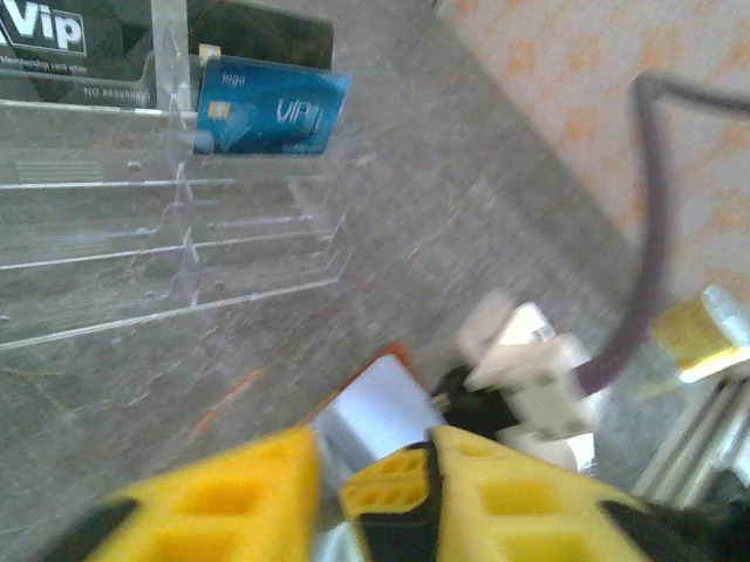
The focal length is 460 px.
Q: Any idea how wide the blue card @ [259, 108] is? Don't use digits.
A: Five centimetres
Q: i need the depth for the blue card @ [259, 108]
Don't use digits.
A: Twenty-five centimetres
